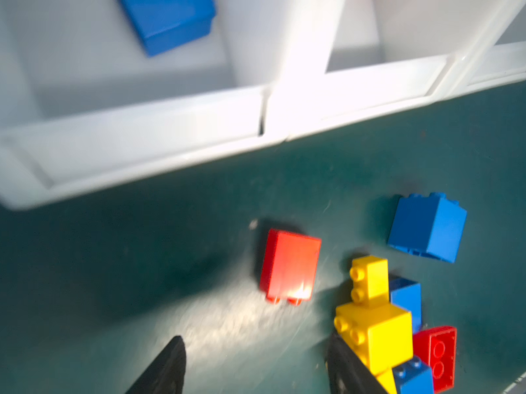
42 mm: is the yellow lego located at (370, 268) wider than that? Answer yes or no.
no
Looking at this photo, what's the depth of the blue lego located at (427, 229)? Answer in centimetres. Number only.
15.9
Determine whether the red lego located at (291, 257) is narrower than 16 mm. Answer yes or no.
no
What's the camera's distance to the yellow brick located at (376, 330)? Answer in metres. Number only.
0.145
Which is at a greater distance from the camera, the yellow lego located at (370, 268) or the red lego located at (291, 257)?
yellow lego
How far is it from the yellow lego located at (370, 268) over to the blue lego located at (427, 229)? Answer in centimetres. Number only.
4.9
